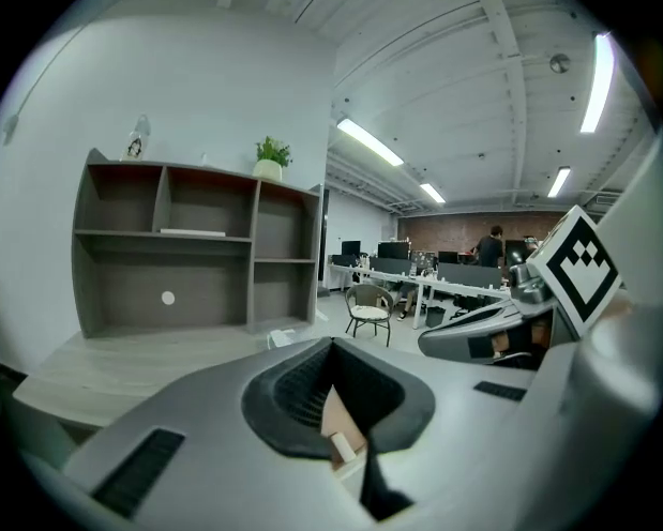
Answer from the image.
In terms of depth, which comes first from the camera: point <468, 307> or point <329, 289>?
point <468, 307>
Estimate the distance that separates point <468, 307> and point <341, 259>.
2.61m
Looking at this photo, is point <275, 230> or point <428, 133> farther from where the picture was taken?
point <428, 133>
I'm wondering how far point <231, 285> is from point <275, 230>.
0.28m
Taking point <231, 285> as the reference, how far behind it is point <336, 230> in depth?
3.41m
